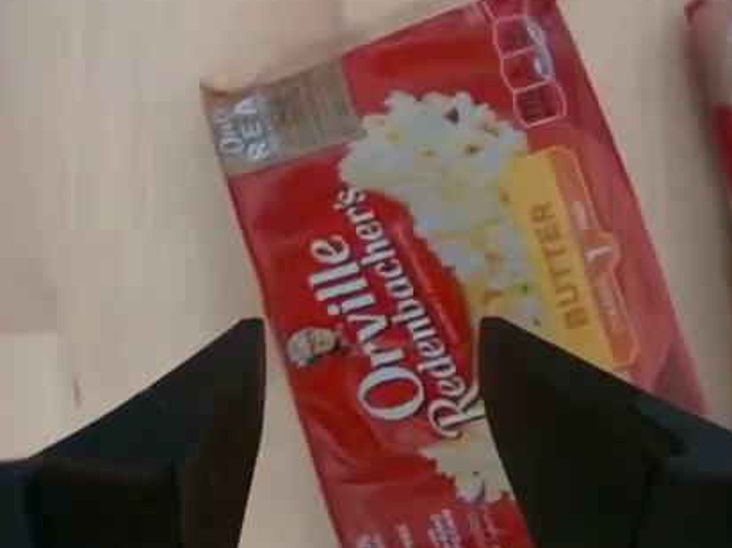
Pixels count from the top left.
The side offset from the fingertips to the bag located at (435, 184) works out to 0.019m right.
Relative to the camera, the bag located at (435, 184) sits at a depth of 0.154m.
Going by the hand-eye camera, the hand must shift toward the bag located at (435, 184) up.
